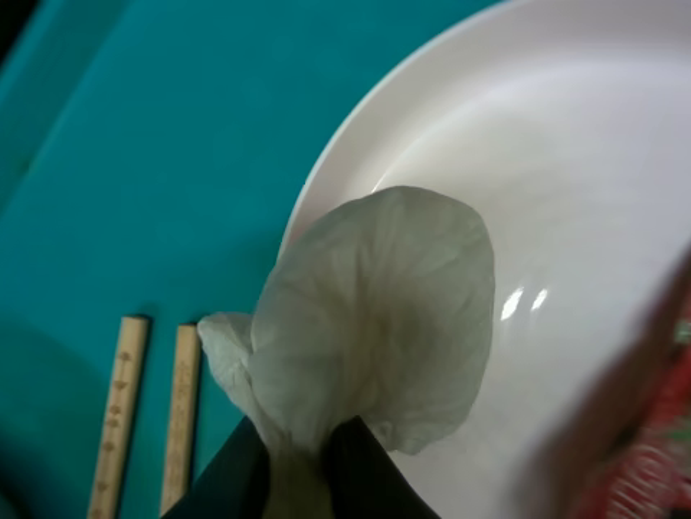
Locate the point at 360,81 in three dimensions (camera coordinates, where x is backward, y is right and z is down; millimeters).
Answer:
(-148, 4, -56)

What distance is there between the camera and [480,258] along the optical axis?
117 mm

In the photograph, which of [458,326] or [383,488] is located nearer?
[383,488]

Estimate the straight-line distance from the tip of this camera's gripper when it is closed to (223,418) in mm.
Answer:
53

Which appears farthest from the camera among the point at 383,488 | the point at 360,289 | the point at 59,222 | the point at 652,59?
the point at 59,222

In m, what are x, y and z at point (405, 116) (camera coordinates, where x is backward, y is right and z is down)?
(-0.132, 0.016, -0.040)

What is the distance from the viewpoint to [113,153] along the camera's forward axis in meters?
0.15

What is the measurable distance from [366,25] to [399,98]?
0.04 m

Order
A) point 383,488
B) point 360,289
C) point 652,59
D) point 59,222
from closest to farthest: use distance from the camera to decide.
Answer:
point 383,488 < point 360,289 < point 652,59 < point 59,222

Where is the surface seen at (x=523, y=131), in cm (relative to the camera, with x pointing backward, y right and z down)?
(-13.5, 4.9, -3.5)

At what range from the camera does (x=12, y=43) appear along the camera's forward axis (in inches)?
5.43

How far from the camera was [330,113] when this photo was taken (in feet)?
0.48

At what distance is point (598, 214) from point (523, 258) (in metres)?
0.02

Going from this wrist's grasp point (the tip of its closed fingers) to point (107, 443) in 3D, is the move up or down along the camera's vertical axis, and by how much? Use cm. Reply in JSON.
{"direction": "down", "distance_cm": 2.1}

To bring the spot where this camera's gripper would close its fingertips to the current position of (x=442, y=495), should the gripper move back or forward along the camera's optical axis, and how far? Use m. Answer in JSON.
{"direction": "forward", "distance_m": 0.033}

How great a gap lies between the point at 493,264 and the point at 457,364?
0.03 metres

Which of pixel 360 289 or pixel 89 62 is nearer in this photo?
pixel 360 289

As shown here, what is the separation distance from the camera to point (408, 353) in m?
0.11

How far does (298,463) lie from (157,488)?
0.279 ft

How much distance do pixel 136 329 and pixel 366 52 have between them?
11.2cm

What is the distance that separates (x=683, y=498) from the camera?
99mm

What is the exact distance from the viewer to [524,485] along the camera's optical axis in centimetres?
12.8

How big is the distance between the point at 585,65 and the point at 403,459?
0.377ft

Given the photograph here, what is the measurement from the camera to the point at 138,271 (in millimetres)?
145

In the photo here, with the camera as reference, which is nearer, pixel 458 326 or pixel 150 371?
pixel 458 326

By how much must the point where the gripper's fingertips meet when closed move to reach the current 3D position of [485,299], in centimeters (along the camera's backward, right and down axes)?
(-2.0, 4.2, -2.5)

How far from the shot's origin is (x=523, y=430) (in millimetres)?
129
